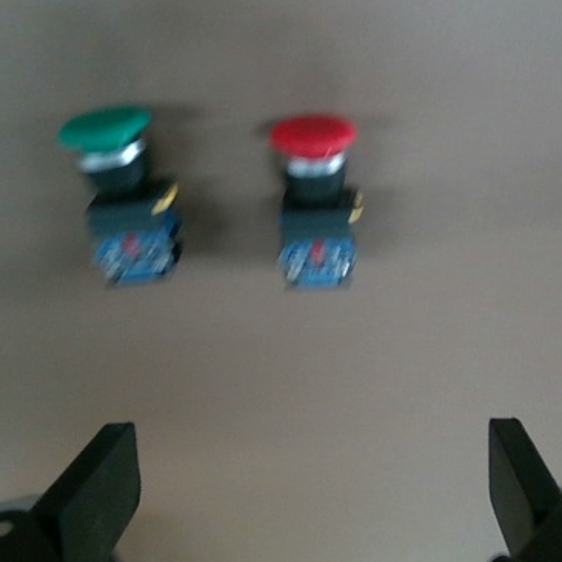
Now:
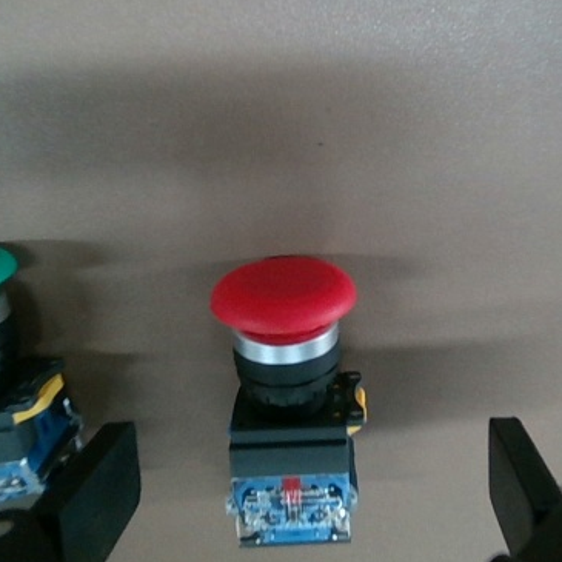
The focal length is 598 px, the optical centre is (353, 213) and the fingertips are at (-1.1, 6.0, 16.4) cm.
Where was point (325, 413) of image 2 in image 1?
[337, 204]
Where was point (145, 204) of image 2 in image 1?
[225, 78]
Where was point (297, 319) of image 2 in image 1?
[320, 145]
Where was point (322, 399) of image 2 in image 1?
[335, 198]
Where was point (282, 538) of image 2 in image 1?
[310, 284]
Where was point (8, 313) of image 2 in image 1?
[145, 147]
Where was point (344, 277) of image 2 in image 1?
[347, 124]
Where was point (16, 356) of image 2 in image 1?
[147, 176]
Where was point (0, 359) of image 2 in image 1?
[141, 176]
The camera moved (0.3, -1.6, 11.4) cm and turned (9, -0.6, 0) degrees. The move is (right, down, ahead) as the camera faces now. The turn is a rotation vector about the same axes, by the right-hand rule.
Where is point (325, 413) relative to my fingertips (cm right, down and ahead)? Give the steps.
In image 1: (337, 204)
Lens distortion: small
With the camera's turn undone = (337, 204) rotated by (-9, 0.6, 0) degrees = (343, 299)
Disparity in y = 299 - 413 = -114 px
Pixels from centre = 299 - 213 = 86 px
Depth = (focal length * move down - pixels from centre * move ahead) / disparity = (598 * (-1.6) - 86 * 11.4) / (-114) = (-956.8 - 980.4) / (-114) = -1937.2 / (-114) = 17.0 cm
Right of the camera = (x - centre x) * depth / focal length = (325 - 353) * 17.0 / 598 = -0.8 cm
Down from the camera = (y - centre y) * depth / focal length = (413 - 213) * 17.0 / 598 = 5.7 cm
Offset = (right, down, depth) - fingertips = (-0.8, 5.7, 17.0) - (-1.1, 6.0, 16.4) = (0.3, -0.3, 0.6) cm
Between the fingers? maybe
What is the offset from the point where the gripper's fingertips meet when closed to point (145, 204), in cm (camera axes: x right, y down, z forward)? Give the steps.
In image 1: (225, 78)
Lens distortion: small
With the camera's turn undone = (225, 78) rotated by (-9, 0.6, 0) degrees = (234, 174)
Disparity in x = 234 - 145 = 89 px
Pixels from centre = 234 - 353 = -119 px
Depth = (focal length * move right - pixels from centre * move ahead) / disparity = (598 * 0.3 - (-119) * 11.4) / 89 = (179.4 - (-1356.6)) / 89 = 1536 / 89 = 17.3 cm
Right of the camera = (x - centre x) * depth / focal length = (145 - 353) * 17.3 / 598 = -6.0 cm
Down from the camera = (y - centre y) * depth / focal length = (204 - 213) * 17.3 / 598 = -0.3 cm
Offset = (right, down, depth) - fingertips = (-6.0, -0.3, 17.3) - (-1.1, 6.0, 16.4) = (-4.9, -6.3, 0.9) cm
Between the fingers? no
